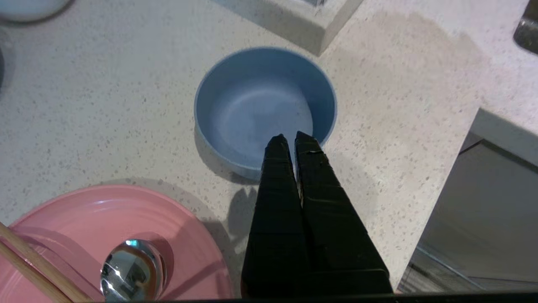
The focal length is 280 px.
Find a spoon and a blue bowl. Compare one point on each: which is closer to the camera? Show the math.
Spoon: pixel (132, 269), depth ≈ 20.7 cm
Blue bowl: pixel (265, 110), depth ≈ 27.5 cm
Comparison: 20.7 < 27.5
Answer: spoon
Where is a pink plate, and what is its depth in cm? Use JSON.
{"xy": [126, 227], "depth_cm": 23.2}
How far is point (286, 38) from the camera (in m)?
0.311
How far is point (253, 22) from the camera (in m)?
0.320
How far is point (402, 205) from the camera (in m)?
0.254
